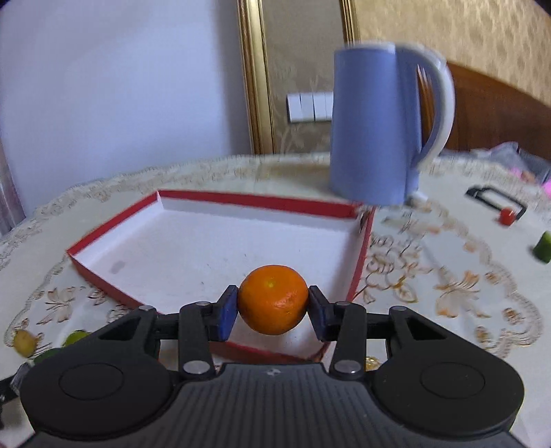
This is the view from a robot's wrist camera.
Which of the blue kettle and the orange is at the greater distance from the camera? Tell me briefly.
=> Probably the blue kettle.
Would you say the orange is wider than 20 mm? Answer yes or no.
=> Yes.
